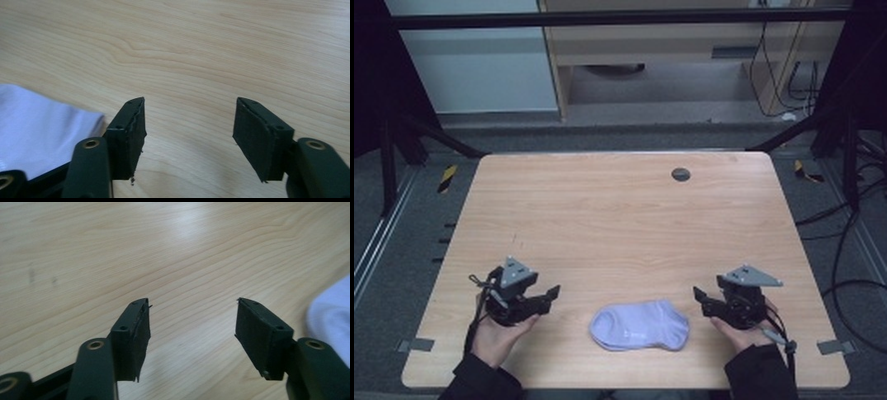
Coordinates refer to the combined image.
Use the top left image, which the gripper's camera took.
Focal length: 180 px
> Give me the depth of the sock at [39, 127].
Approximately 0.16 meters.
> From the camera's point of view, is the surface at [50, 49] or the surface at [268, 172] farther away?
That's the surface at [50, 49].
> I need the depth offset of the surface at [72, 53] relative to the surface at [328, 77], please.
0.06 meters farther.
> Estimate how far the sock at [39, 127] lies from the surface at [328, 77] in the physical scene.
It comes to 0.27 meters.
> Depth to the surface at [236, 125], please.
It's roughly 0.10 meters from the lens.
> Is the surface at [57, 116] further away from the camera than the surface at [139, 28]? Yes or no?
no
